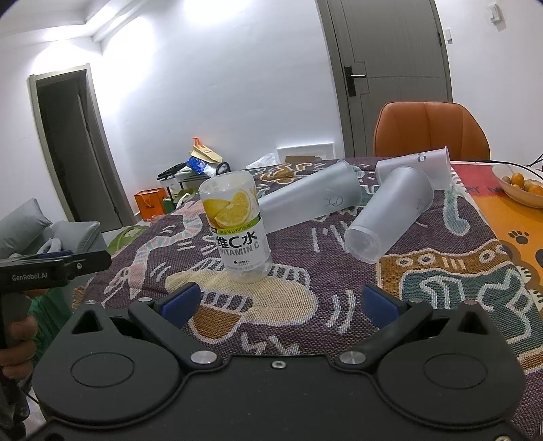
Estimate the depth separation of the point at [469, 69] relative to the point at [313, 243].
1.9 ft
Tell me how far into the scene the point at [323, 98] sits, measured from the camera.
5.5 ft
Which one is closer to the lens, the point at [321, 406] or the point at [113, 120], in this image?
The point at [321, 406]
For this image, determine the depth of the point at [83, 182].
8.0 ft
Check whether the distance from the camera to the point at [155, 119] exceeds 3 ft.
Yes
